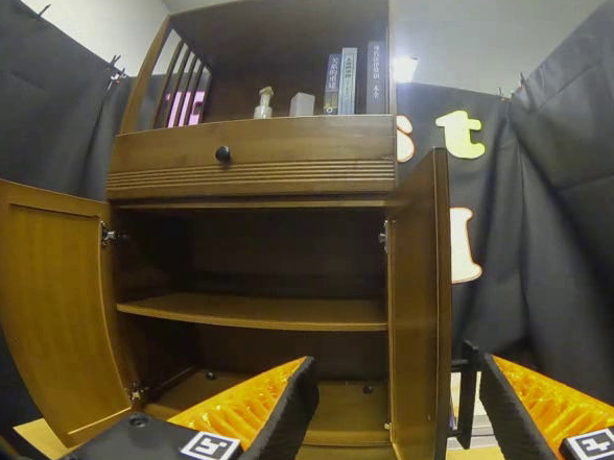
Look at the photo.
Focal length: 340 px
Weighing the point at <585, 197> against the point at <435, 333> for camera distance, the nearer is the point at <435, 333>.
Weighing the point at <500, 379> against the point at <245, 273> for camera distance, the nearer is the point at <500, 379>.
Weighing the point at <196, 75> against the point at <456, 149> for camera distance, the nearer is the point at <196, 75>.
